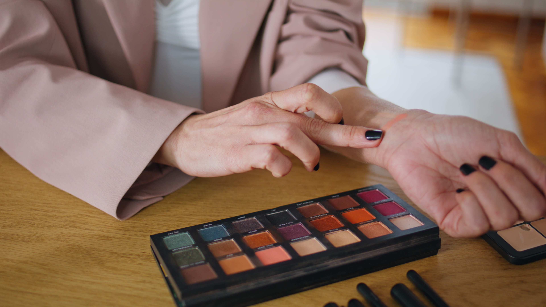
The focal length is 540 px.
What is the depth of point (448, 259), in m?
0.44
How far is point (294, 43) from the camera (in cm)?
65.5
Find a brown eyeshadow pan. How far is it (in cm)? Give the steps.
Position in the image: (198, 273)
Edge pixels: (182, 275), (215, 272)
Size in pixels = sqrt((215 - 182)**2 + (275 - 272)**2) = 33 px
Physical size ~ 2.4 cm
Depth = focal length * physical size / size in pixels = 540 * 2.4 / 33 = 39.3 cm
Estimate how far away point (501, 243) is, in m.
0.44
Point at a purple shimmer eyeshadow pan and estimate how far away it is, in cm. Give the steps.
Position in the image: (293, 231)
Edge pixels: (278, 232), (309, 231)
Size in pixels = sqrt((309 - 278)**2 + (232 - 231)**2) = 31 px
Physical size ~ 2.5 cm
Depth = focal length * physical size / size in pixels = 540 * 2.5 / 31 = 43.5 cm
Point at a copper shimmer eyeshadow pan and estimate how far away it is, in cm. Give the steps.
Position in the image: (273, 255)
Edge pixels: (256, 256), (289, 254)
Size in pixels = sqrt((289 - 256)**2 + (256 - 254)**2) = 33 px
Physical size ~ 2.5 cm
Depth = focal length * physical size / size in pixels = 540 * 2.5 / 33 = 40.9 cm
